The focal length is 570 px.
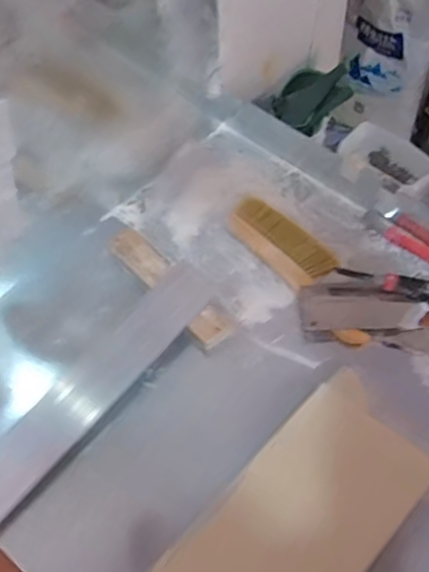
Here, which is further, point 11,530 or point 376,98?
point 376,98

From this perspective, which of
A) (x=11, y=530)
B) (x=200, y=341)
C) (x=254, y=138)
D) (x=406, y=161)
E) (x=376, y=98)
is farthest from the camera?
(x=376, y=98)

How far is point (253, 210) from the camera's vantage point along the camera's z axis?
1069 mm

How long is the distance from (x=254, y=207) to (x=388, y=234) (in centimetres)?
25.3

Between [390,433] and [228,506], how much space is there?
26.5 cm

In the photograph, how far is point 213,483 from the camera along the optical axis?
2.841ft

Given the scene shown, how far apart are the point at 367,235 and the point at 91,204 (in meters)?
0.523

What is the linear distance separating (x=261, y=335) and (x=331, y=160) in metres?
0.368

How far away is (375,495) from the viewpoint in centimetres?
81.9

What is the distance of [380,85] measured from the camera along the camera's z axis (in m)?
2.221

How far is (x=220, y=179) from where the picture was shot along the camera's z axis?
1140 mm

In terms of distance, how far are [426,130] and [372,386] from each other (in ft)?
5.752

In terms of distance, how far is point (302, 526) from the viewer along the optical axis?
0.808 m

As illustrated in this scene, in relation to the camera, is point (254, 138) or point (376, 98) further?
point (376, 98)

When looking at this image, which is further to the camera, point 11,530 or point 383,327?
point 383,327

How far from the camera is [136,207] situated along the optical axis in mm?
1111

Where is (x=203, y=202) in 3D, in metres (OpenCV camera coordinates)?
(-0.022, -0.167, 1.147)

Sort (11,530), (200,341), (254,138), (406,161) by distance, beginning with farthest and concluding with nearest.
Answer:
(254,138) → (406,161) → (200,341) → (11,530)

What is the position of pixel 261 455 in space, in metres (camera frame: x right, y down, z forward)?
(0.070, 0.252, 0.830)

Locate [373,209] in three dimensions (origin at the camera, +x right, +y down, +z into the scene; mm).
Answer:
(301, -144, 1077)

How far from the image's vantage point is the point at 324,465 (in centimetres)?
83.2

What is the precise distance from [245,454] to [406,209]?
53.0 cm

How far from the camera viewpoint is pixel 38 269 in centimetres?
102.8
